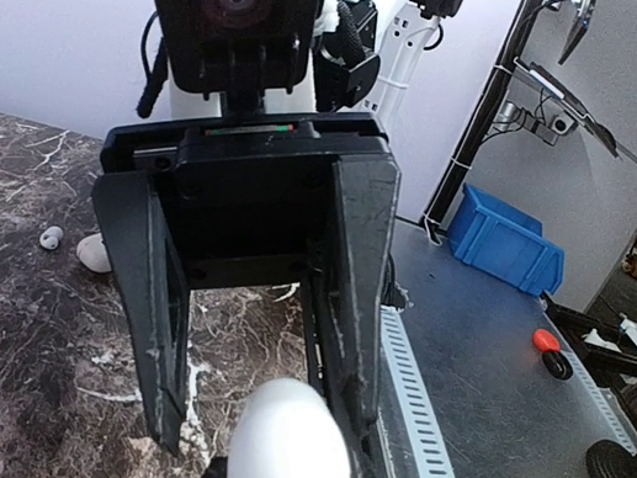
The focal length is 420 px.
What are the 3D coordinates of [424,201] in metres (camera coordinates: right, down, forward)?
(0.215, -0.076, 0.838)

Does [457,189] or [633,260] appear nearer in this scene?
[457,189]

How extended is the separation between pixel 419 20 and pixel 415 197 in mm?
458

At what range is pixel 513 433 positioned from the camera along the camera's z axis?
1.258 feet

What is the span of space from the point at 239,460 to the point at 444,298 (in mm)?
569

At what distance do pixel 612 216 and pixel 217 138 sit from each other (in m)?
1.392

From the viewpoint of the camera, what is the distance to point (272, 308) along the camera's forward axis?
1.403 feet

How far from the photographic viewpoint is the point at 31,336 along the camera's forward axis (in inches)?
10.41

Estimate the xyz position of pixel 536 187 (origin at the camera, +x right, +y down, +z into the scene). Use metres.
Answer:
(0.596, -0.140, 1.048)

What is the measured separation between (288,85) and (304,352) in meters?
0.317

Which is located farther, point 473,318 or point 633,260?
point 633,260

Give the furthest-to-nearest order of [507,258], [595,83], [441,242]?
1. [595,83]
2. [441,242]
3. [507,258]

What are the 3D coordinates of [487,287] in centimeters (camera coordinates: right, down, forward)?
(29.8, 8.3, 70.3)

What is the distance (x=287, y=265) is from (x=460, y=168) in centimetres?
70.6

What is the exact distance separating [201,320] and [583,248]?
1242 millimetres

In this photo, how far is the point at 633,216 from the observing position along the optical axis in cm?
113.7

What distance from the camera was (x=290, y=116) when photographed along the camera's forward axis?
14.3cm

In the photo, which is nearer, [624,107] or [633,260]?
[624,107]

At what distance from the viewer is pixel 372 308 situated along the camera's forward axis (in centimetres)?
11.1

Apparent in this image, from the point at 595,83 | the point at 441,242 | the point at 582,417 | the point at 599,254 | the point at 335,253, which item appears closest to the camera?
the point at 335,253

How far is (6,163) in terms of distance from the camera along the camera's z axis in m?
0.452

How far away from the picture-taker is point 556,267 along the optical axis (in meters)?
0.730

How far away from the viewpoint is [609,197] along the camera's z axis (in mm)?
1093
